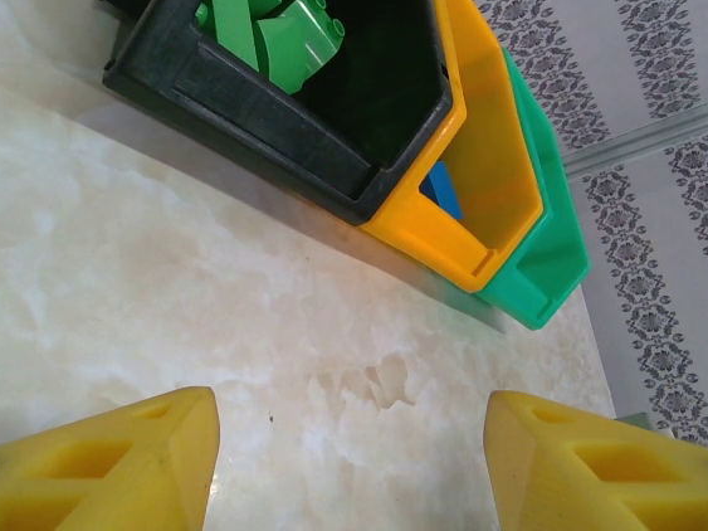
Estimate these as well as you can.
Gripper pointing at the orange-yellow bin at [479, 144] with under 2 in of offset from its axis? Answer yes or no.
No.
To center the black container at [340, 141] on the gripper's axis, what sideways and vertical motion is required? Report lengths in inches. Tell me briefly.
About 0.2 in left and 0.7 in up.
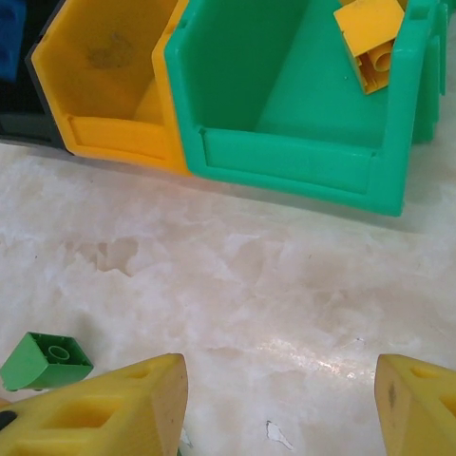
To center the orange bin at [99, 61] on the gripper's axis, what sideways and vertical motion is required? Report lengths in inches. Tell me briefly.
About 5.1 in left and 2.6 in up.
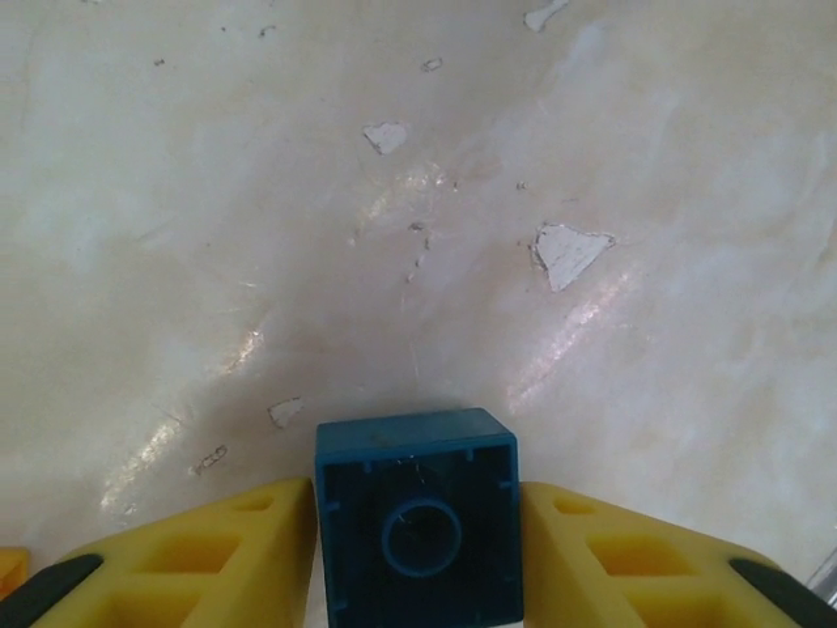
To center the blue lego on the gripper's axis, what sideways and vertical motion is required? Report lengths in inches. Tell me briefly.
About 0.0 in right and 0.5 in up.
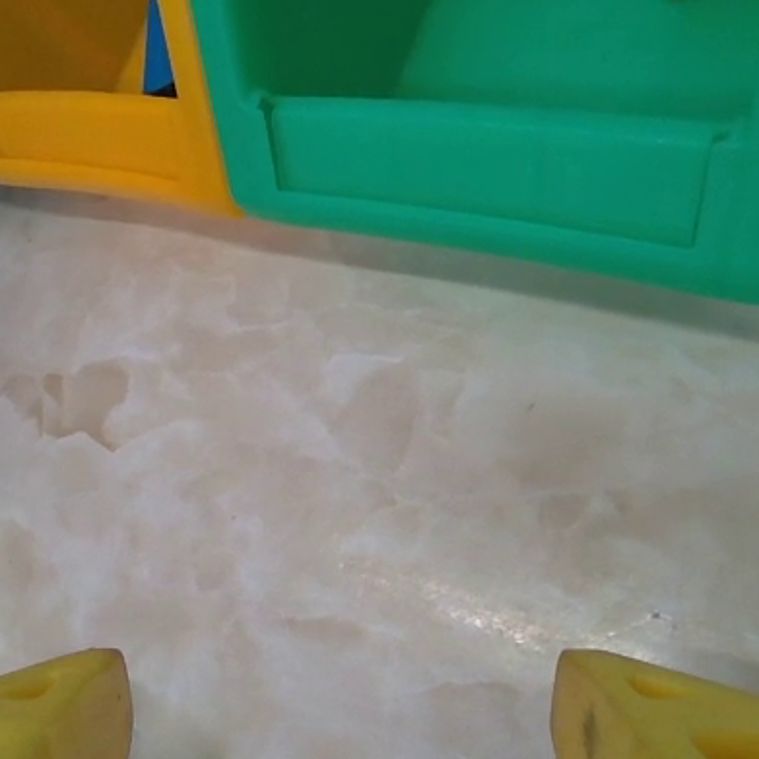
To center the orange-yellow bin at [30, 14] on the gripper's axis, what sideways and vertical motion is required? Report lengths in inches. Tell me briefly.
About 3.9 in left and 3.1 in up.
